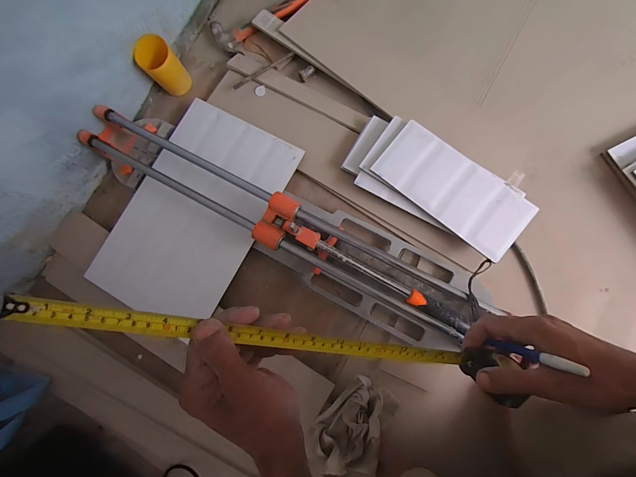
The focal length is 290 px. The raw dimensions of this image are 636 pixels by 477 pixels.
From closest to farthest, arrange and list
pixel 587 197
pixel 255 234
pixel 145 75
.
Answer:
1. pixel 255 234
2. pixel 587 197
3. pixel 145 75

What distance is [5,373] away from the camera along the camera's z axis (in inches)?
21.01

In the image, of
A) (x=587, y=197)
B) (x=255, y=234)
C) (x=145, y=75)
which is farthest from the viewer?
(x=145, y=75)

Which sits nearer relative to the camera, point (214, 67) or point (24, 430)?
point (24, 430)

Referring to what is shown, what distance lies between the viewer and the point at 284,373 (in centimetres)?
75.3

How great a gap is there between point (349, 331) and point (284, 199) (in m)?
0.255

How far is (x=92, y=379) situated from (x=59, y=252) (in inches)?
10.15

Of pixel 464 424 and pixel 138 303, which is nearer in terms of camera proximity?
pixel 464 424

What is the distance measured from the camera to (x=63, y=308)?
207mm

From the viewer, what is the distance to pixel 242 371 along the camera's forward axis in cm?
22.9

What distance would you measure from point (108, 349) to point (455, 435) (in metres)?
0.609

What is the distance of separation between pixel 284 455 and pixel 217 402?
7.2cm

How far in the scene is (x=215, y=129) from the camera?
545 millimetres

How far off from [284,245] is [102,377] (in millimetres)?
488

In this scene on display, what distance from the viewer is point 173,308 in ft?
1.751

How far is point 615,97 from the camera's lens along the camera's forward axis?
534mm

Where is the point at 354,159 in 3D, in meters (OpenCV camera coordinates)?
(0.065, -0.137, 0.512)

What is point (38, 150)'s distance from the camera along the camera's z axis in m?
0.495

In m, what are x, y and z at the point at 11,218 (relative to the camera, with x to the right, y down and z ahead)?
(-0.548, -0.036, 0.523)

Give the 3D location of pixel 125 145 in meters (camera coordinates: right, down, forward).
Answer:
(-0.373, -0.180, 0.568)

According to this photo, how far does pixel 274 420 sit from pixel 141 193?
45.6 cm

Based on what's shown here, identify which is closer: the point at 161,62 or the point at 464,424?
the point at 464,424

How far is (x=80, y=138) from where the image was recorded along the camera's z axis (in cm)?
51.6
